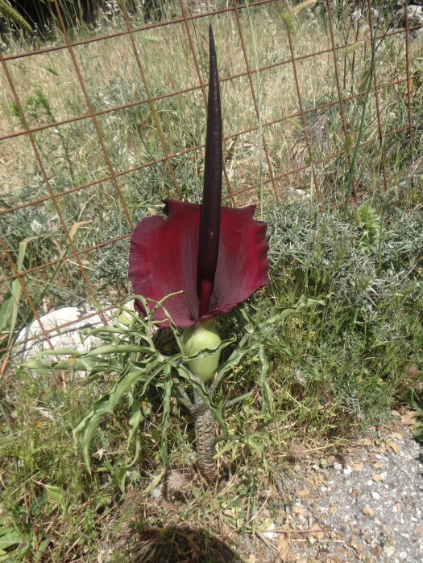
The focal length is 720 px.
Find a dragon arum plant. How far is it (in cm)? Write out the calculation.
Position in the image: (187, 300)
Opposite edges: (122, 477), (209, 30)
Span in pixels = √((209 - 122)² + (477 - 30)²) = 455 px
Actual span ≈ 70.6 cm
Depth = focal length × actual span / span in pixels = 720 × 70.6 / 455 = 111.7 cm
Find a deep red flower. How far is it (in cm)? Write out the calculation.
Position in the image: (199, 244)
Opposite edges: (184, 326), (211, 31)
Span in pixels = √((211 - 184)² + (326 - 31)²) = 296 px
Actual span ≈ 46.7 cm
Depth = focal length × actual span / span in pixels = 720 × 46.7 / 296 = 113.6 cm
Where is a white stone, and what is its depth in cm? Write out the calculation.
Position in the image: (62, 331)
Opposite edges: (14, 347), (132, 307)
Span in pixels = √((132 - 14)² + (347 - 307)²) = 125 px
Actual span ≈ 23.9 cm
Depth = focal length × actual span / span in pixels = 720 × 23.9 / 125 = 137.7 cm
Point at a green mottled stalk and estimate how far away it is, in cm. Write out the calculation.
Position in the image: (205, 374)
Opposite edges: (201, 324), (206, 480)
Span in pixels = √((206 - 201)² + (480 - 324)²) = 156 px
Actual span ≈ 24.0 cm
Depth = focal length × actual span / span in pixels = 720 × 24.0 / 156 = 110.8 cm
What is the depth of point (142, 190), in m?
1.586
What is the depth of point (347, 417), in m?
1.261
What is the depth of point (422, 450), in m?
1.250
